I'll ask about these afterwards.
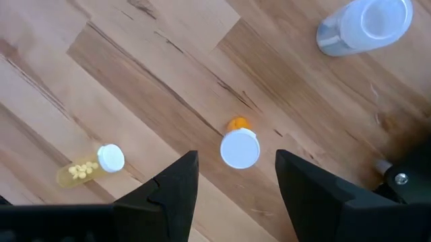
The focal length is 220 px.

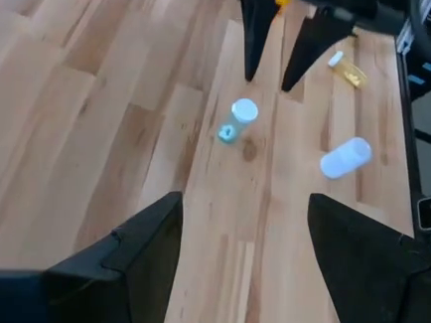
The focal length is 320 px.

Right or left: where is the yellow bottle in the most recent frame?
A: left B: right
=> B
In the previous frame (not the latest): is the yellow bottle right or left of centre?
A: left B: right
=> A
